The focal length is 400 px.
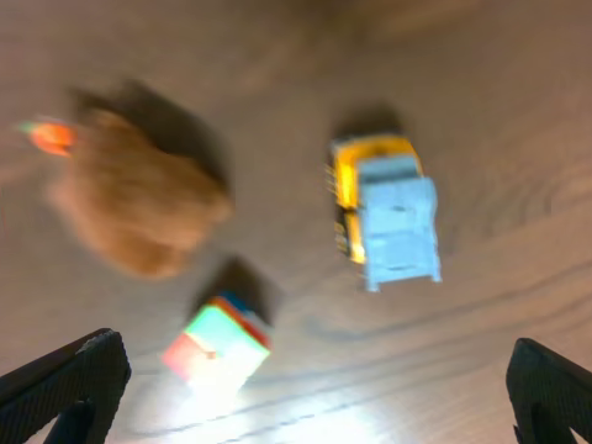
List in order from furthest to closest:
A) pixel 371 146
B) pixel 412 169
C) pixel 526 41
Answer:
1. pixel 526 41
2. pixel 371 146
3. pixel 412 169

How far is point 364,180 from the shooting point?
24.4 centimetres

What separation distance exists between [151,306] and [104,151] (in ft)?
0.428

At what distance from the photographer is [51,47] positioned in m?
0.308

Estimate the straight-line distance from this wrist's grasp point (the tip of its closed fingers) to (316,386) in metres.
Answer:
0.244

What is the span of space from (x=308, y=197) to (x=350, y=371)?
14.2 centimetres

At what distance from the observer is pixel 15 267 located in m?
0.317

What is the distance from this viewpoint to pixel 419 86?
0.307 metres

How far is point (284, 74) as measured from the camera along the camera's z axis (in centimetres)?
30.8

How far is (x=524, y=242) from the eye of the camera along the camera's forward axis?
0.312 m

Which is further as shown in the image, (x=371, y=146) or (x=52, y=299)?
(x=52, y=299)

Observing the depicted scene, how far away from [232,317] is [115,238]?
9.1cm

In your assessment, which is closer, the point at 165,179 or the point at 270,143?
the point at 165,179

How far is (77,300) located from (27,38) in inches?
8.00

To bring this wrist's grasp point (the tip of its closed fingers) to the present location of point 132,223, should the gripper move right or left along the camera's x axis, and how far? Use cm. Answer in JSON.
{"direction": "left", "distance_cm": 9.8}

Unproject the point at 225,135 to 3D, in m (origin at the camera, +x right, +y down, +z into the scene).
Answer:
(-0.054, -0.067, 0.310)

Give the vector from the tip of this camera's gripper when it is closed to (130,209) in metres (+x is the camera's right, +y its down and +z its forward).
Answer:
(-0.100, -0.042, 0.142)

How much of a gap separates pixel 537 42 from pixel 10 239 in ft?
1.440

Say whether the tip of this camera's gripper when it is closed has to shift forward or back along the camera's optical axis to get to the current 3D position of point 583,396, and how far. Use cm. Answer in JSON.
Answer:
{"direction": "back", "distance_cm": 2.9}

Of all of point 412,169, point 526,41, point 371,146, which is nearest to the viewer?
point 412,169

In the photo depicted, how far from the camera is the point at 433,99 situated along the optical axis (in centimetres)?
30.7

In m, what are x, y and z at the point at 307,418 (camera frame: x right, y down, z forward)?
(0.010, 0.158, 0.320)

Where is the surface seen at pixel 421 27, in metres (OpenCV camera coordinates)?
(0.097, -0.151, 0.305)

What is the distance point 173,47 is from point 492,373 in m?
0.360

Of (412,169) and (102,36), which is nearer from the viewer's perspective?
(412,169)

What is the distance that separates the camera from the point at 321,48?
307mm

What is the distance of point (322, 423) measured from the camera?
0.320 m
